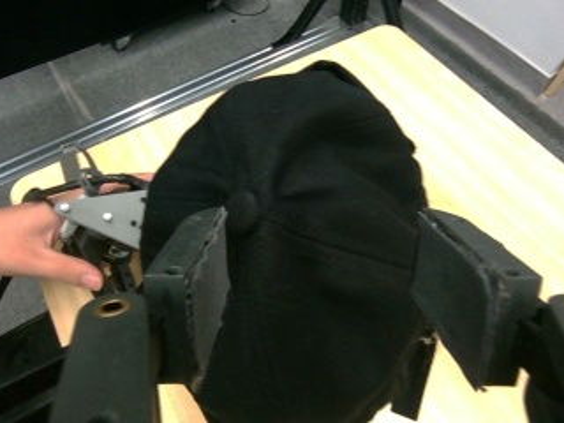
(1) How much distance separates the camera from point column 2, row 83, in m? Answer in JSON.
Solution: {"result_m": 1.42}
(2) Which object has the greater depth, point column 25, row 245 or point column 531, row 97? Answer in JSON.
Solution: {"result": "point column 531, row 97"}
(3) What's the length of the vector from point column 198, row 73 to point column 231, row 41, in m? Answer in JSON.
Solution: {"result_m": 0.22}
